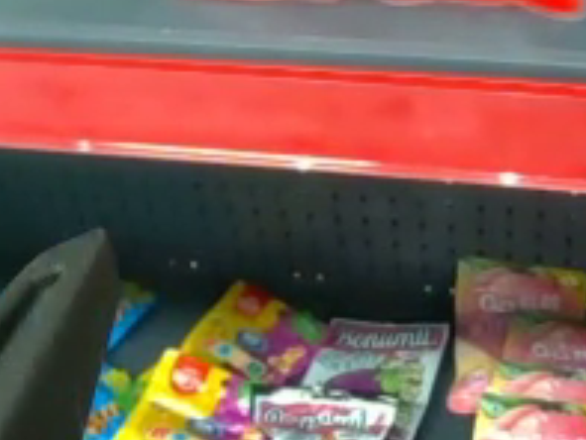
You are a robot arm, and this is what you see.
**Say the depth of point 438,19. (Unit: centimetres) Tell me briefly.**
40 centimetres from the camera.

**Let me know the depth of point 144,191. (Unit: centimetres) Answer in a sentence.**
The camera is 88 centimetres from point 144,191.

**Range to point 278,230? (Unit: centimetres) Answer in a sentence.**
I'd estimate 86 centimetres.

